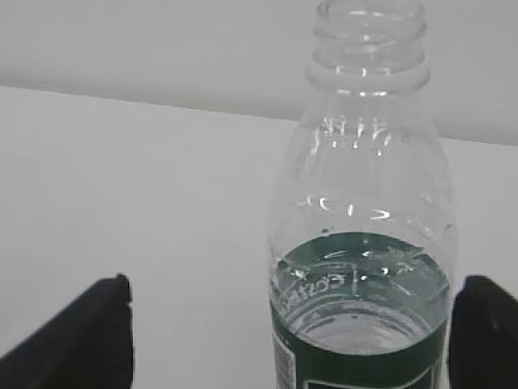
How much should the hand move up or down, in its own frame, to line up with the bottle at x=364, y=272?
Move 3.0 cm down.
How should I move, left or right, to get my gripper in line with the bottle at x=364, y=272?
right
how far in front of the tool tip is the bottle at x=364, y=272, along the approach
Around 5.4 cm forward.
